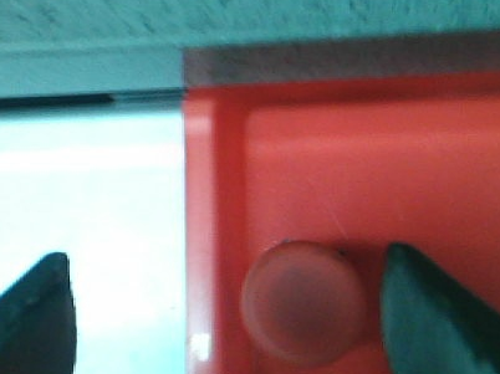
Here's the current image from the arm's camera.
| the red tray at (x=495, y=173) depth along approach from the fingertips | 0.148 metres |
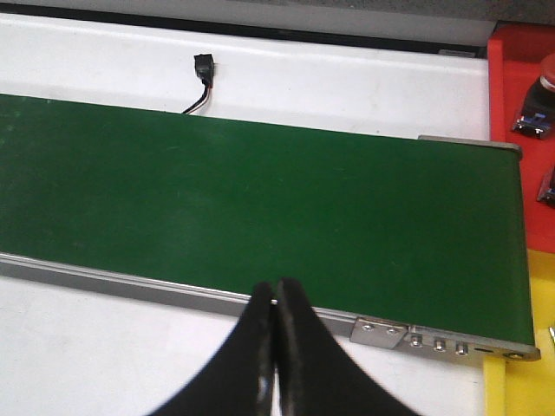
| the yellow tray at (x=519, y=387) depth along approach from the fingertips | 0.150 metres |
